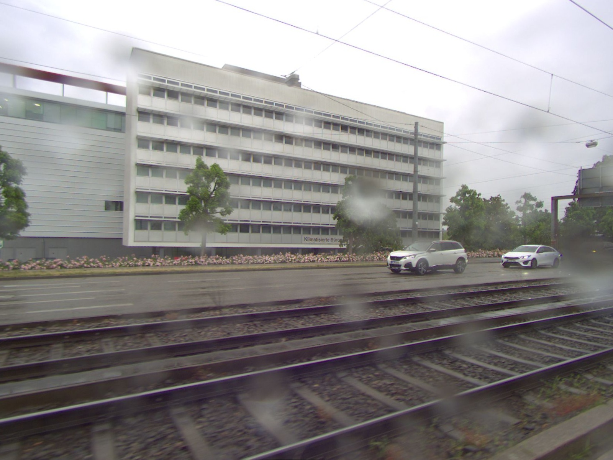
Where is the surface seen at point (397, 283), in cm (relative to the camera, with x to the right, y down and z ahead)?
(307, 174, 1300)

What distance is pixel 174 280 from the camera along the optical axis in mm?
12959

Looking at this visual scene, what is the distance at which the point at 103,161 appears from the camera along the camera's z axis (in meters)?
60.7

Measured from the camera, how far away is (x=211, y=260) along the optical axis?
80.6 ft

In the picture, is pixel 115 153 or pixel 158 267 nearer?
pixel 158 267

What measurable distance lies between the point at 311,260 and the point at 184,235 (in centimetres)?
3289

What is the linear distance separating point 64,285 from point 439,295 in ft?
37.2

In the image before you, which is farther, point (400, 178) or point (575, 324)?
point (400, 178)

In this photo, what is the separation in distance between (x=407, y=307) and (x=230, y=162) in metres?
49.3

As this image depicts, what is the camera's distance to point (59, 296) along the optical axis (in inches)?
377

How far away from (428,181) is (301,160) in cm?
2953

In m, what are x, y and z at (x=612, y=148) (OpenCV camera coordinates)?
(48.45, -12.34, 62.53)

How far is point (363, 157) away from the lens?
67.8m

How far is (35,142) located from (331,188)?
46.7 metres

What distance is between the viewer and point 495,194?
61.8m

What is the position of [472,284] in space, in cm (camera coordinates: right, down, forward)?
(547, 171, 1272)

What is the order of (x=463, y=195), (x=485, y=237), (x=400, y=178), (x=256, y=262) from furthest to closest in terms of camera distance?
1. (x=400, y=178)
2. (x=485, y=237)
3. (x=463, y=195)
4. (x=256, y=262)

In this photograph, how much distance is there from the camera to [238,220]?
55.3 metres

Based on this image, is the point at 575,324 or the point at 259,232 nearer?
the point at 575,324

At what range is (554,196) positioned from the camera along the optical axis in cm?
3915

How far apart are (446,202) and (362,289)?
28678 millimetres

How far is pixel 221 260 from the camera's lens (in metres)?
25.0

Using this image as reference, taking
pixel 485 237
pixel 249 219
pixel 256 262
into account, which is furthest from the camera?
pixel 485 237
